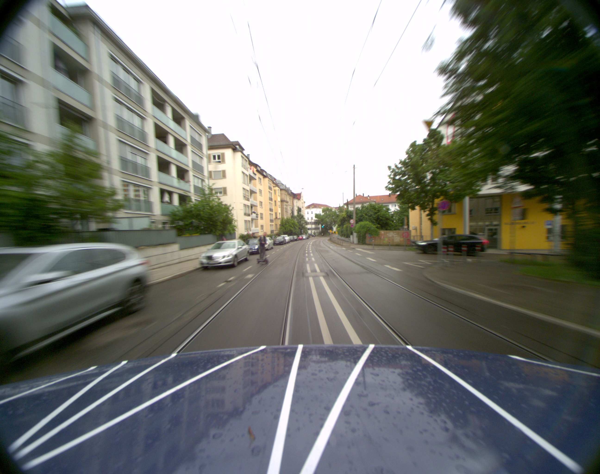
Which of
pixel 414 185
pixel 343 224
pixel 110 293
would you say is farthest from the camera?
pixel 343 224

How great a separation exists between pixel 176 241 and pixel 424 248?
60.5 feet

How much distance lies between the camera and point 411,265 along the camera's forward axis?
1189cm

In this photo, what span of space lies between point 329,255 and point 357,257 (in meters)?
2.18

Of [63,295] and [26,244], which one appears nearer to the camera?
[63,295]

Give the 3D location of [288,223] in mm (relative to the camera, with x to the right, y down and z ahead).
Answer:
(-3789, -4868, 63710)

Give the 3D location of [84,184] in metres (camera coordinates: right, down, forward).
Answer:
(-7.81, -1.98, 7.58)

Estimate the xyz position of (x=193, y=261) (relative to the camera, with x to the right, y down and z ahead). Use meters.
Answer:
(-7.59, 1.59, 14.86)

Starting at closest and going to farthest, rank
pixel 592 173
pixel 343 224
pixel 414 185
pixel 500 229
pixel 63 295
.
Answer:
pixel 63 295
pixel 592 173
pixel 414 185
pixel 500 229
pixel 343 224

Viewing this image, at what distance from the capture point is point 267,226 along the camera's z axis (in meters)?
53.7

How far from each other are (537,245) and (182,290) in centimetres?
3210

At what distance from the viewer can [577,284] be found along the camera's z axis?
5581mm

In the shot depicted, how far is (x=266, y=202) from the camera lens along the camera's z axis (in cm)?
5323

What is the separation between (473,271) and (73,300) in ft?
44.5

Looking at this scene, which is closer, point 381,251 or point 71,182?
point 71,182

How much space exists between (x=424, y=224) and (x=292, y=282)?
89.2 feet

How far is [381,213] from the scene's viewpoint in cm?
2948

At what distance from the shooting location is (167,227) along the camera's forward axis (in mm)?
19453

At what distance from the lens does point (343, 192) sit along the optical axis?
5436 cm

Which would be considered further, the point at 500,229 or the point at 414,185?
the point at 500,229

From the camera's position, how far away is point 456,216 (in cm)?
2389

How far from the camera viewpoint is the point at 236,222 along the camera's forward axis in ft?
115

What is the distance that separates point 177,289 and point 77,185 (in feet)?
17.7
